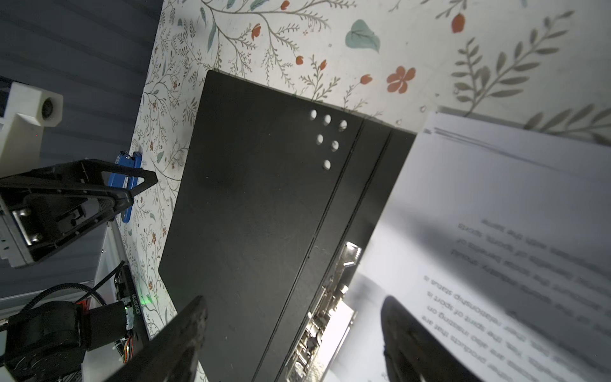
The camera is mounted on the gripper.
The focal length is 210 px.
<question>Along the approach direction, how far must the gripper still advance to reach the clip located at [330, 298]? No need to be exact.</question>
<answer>4 centimetres forward.</answer>
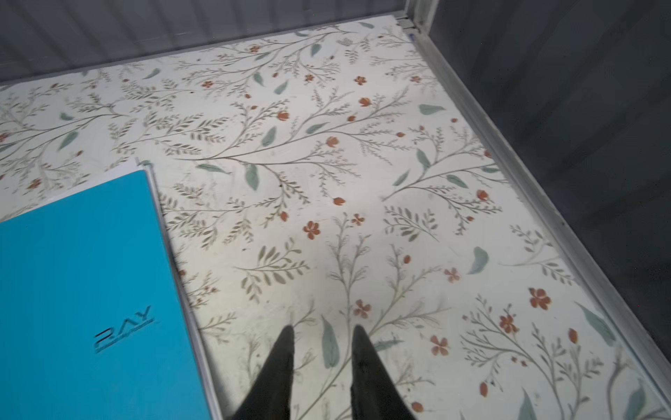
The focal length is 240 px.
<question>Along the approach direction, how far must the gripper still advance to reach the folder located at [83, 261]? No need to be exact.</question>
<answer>11 centimetres forward.</answer>
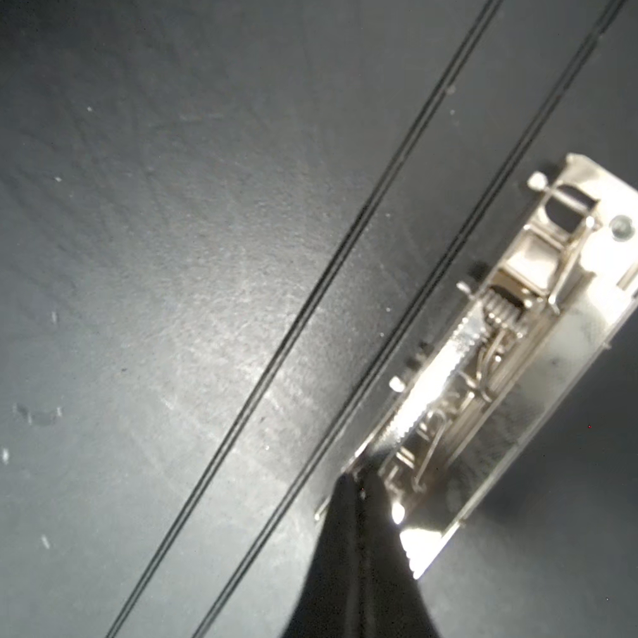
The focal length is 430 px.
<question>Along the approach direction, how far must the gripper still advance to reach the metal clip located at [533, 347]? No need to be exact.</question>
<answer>1 centimetre forward.</answer>
